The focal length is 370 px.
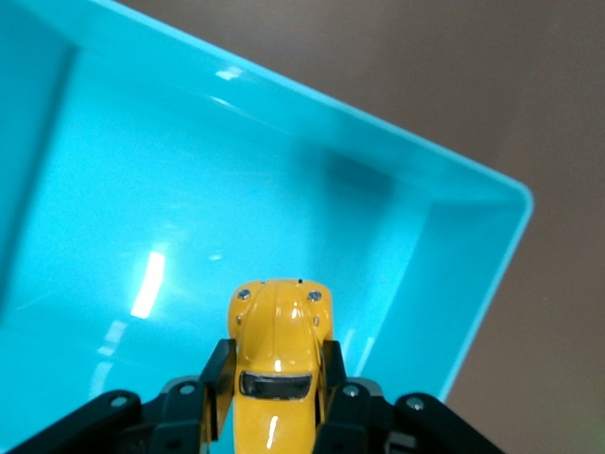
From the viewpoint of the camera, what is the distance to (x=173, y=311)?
0.294 meters

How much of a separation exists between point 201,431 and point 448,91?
0.980 ft

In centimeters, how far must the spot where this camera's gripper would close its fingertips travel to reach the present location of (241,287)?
3.8

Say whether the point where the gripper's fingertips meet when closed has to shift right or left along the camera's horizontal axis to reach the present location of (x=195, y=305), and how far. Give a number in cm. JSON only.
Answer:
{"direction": "left", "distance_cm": 7.8}

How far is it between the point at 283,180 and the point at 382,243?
9.8 centimetres

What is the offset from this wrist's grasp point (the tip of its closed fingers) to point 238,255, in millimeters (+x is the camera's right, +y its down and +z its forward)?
(-42, -38, 131)

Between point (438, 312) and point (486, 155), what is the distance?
145 millimetres

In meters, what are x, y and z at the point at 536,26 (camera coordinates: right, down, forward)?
(0.191, -0.166, 0.299)

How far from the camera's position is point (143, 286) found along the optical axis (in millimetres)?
289

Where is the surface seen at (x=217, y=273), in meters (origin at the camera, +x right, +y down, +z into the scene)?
(-0.070, 0.036, 0.294)

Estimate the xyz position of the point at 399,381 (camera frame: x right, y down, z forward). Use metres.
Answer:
(0.071, 0.114, 0.272)

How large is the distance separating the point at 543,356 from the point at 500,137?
8.10 inches

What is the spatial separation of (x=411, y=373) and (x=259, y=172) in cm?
18.7

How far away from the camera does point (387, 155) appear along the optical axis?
0.255m

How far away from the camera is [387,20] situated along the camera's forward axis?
0.285 metres

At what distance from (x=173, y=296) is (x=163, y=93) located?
157 millimetres

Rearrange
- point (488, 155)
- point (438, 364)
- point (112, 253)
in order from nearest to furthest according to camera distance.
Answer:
point (438, 364), point (112, 253), point (488, 155)

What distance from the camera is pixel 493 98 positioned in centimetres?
30.2

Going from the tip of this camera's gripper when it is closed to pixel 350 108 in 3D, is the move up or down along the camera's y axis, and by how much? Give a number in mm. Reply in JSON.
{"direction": "up", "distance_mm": 125}

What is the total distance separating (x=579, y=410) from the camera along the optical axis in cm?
34.8

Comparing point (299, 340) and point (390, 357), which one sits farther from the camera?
point (390, 357)

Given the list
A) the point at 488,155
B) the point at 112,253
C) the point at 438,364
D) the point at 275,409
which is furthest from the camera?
the point at 488,155

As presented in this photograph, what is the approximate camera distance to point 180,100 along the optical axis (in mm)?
274

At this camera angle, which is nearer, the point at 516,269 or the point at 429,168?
the point at 429,168

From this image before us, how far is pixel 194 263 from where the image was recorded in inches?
11.47

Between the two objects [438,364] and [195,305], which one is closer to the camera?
[438,364]

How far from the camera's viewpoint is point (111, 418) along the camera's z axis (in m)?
0.102
